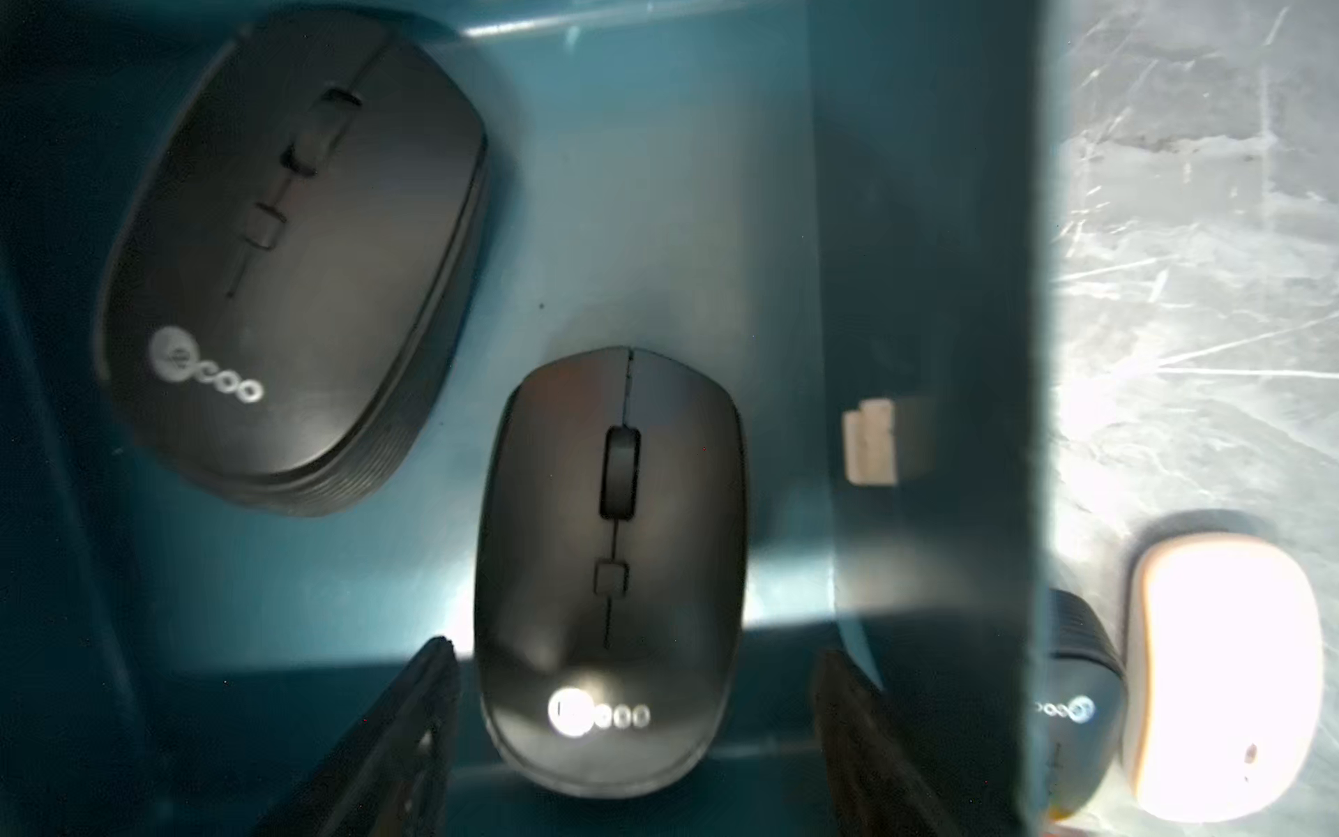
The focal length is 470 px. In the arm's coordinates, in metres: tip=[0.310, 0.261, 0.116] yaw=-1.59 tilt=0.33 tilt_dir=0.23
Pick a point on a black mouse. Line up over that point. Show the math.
Black mouse: pixel (611, 572)
Going straight down, the gripper lands at: (657, 677)
Error right in the image ≈ -0.008 m
Error up in the image ≈ 0.022 m
Image right, in the arm's axes = (cos(yaw), sin(yaw)) = (cos(-1.59), sin(-1.59)) = (-0.019, -1.000)
Image up, in the arm's axes = (-sin(yaw), cos(yaw)) = (1.000, -0.019)
Move = error right × image right + error up × image up = -0.008 × (-0.019, -1.000) + 0.022 × (1.000, -0.019) = (0.022, 0.008) m
Goal = tip + move = (0.310, 0.261) + (0.022, 0.008) = (0.332, 0.269) m
Distance to move = √(0.022² + 0.008²) = 0.023 m
Already lined up (within 0.02 m)? 0.023 ≥ 0.02, so no
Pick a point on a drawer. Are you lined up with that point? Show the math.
Drawer: pixel (652, 218)
Going straight down, the gripper lands at: (657, 677)
Error right in the image ≈ -0.004 m
Error up in the image ≈ 0.089 m
Image right, in the arm's axes = (cos(yaw), sin(yaw)) = (cos(-1.59), sin(-1.59)) = (-0.019, -1.000)
Image up, in the arm's axes = (-sin(yaw), cos(yaw)) = (1.000, -0.019)
Move = error right × image right + error up × image up = -0.004 × (-0.019, -1.000) + 0.089 × (1.000, -0.019) = (0.089, 0.002) m
Goal = tip + move = (0.310, 0.261) + (0.089, 0.002) = (0.399, 0.263) m
Distance to move = √(0.089² + 0.002²) = 0.089 m
Lined up (within 0.02 m)? 0.089 ≥ 0.02, so no
